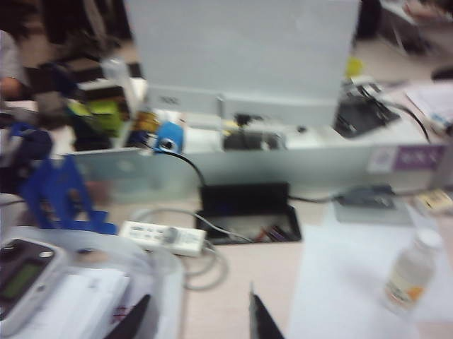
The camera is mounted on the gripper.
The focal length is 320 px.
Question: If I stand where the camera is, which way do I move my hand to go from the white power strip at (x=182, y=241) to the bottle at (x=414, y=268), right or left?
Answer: right

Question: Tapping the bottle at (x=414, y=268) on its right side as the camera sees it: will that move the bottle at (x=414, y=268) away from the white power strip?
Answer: no

